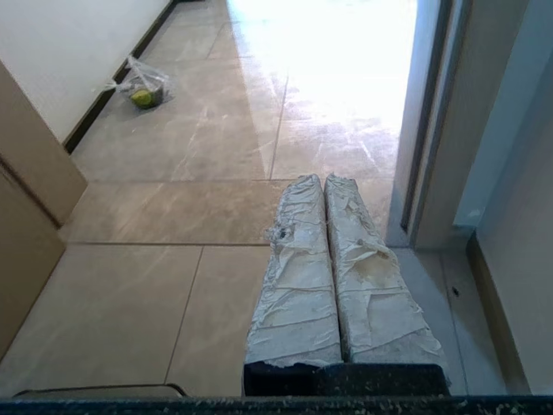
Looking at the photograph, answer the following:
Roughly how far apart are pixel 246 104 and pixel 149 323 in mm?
902

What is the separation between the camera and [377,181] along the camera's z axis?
109.1cm

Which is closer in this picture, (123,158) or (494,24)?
(494,24)

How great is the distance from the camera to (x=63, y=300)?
95.5 cm

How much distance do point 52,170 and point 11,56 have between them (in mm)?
403

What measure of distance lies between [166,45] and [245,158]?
1.061m

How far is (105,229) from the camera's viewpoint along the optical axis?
110.1 cm

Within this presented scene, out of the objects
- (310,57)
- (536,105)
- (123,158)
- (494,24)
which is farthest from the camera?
(310,57)

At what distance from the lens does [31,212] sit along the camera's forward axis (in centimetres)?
95.7

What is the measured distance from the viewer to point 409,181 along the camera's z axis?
84.4cm

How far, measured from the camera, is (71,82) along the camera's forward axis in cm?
141.1

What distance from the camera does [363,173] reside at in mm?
1121

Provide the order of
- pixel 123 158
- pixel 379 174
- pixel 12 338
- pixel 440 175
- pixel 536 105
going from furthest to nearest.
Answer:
pixel 123 158
pixel 379 174
pixel 12 338
pixel 440 175
pixel 536 105

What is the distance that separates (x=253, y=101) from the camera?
1.459m

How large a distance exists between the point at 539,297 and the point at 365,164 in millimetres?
638

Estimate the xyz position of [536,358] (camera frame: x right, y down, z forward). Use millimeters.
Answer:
(439, 256, 606)

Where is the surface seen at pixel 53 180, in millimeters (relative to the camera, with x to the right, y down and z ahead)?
(-640, -77, 1082)

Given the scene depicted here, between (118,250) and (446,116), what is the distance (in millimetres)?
881

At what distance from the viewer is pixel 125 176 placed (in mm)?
1250

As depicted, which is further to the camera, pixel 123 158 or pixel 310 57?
pixel 310 57

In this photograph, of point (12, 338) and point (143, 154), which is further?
point (143, 154)

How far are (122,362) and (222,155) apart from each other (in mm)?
695

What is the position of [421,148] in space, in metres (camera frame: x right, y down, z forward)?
(0.298, -0.121, 0.755)
